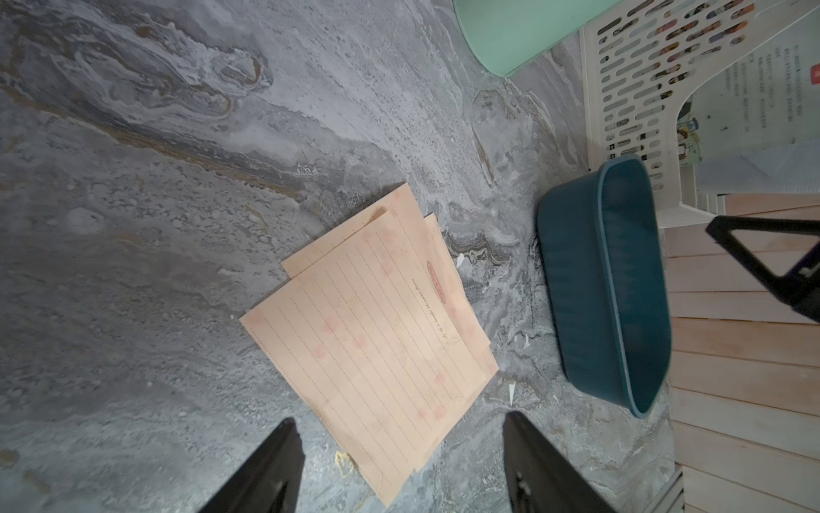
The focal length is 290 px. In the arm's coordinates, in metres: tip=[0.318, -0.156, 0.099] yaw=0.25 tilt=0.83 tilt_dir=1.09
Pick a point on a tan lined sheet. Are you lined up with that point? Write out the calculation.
Tan lined sheet: pixel (360, 337)
Spot straight below the gripper: (316, 372)
Gap right in the image ≈ 0.027 m
Gap up in the image ≈ 0.016 m
Image right, in the arm's axes = (cos(yaw), sin(yaw)) = (cos(0.25), sin(0.25)) = (0.969, 0.247)
Image up, in the arm's axes = (-sin(yaw), cos(yaw)) = (-0.247, 0.969)
Move = gap right × image right + gap up × image up = 0.027 × (0.969, 0.247) + 0.016 × (-0.247, 0.969) = (0.022, 0.022) m
Goal = tip + move = (0.318, -0.156) + (0.022, 0.022) = (0.340, -0.134) m
Length of the move = √(0.022² + 0.022²) = 0.031 m
Lined up (within 0.02 m)? 0.031 ≥ 0.02, so no
